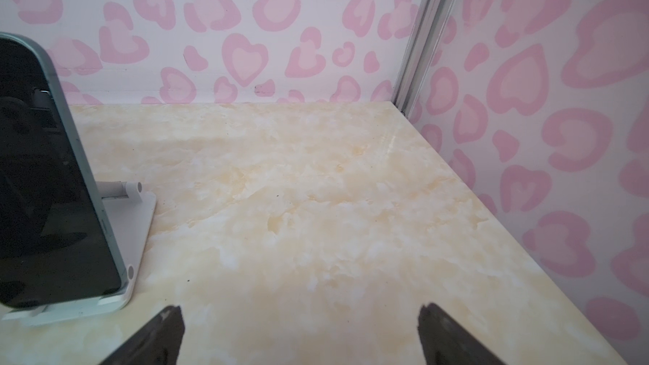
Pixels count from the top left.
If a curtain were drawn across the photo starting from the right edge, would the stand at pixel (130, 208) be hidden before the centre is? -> no
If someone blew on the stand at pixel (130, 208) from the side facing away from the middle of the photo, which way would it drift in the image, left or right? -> right
